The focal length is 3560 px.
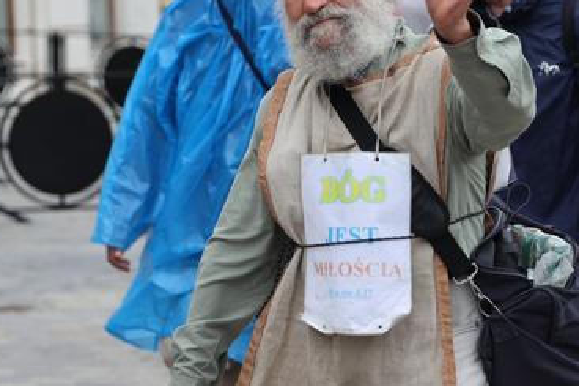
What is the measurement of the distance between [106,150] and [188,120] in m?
12.1

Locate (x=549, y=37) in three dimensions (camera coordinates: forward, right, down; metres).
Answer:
(9.11, 0.67, -0.40)

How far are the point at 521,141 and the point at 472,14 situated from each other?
3175 mm

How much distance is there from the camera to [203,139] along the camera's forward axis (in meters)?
10.2

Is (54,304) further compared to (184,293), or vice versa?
(54,304)

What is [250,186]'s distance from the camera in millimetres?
7069

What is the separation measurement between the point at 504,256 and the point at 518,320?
0.25m

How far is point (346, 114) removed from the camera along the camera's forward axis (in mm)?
6760

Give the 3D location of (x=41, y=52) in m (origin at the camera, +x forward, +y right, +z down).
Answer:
(43.46, -3.03, -1.71)

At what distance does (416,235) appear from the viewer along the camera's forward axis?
21.9 ft

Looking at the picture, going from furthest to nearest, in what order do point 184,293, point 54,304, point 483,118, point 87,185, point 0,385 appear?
point 87,185 > point 54,304 > point 0,385 > point 184,293 > point 483,118

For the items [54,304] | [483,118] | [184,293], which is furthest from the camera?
[54,304]

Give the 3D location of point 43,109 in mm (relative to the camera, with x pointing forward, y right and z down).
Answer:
(22594, -1563, -529)

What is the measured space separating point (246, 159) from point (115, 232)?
11.6ft

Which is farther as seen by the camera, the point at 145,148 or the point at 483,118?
the point at 145,148

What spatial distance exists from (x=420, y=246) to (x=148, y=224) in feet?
13.4

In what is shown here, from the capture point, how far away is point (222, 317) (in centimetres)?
711

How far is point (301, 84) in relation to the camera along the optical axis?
7.03 meters

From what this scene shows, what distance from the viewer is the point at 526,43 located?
917 centimetres

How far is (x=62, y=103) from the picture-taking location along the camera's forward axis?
22516 mm

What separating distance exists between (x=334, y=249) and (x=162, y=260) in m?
3.73

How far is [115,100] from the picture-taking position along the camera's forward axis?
78.8ft
